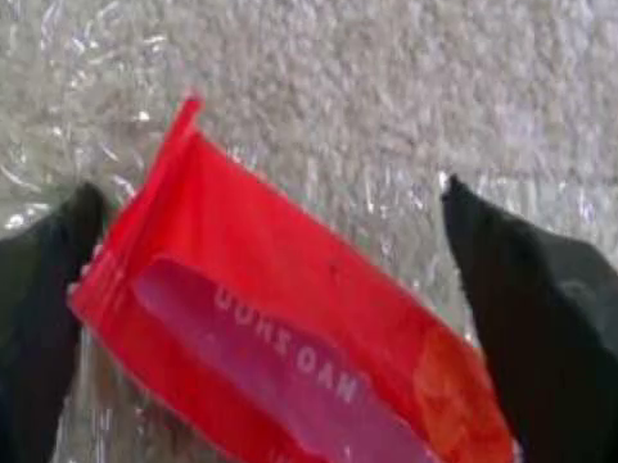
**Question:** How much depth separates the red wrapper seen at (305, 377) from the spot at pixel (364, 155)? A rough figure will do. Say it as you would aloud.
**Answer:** One inch

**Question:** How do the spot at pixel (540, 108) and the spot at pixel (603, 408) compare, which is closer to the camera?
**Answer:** The spot at pixel (603, 408)

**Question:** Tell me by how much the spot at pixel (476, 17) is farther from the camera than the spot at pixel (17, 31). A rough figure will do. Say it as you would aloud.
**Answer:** One inch

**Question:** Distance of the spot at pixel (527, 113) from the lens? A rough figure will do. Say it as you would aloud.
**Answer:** Six inches

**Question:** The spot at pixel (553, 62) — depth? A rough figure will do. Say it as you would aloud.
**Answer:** Six inches

